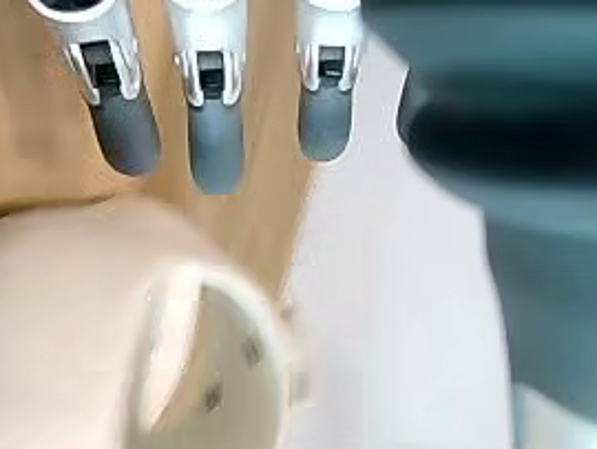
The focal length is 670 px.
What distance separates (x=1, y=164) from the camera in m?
0.104

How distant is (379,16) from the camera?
55mm

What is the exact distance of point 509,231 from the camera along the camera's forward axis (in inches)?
2.23

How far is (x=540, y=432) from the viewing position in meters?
0.064

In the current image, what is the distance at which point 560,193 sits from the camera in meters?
0.051

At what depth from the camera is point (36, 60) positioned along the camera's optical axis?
0.348ft

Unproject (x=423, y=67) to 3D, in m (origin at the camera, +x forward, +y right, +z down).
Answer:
(0.057, 0.010, -0.013)

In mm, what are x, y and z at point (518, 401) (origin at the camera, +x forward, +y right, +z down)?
(93, 30, 25)

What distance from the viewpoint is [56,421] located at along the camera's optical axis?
94 millimetres

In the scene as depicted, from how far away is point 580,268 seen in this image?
55 millimetres

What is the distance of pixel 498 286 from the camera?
0.224ft
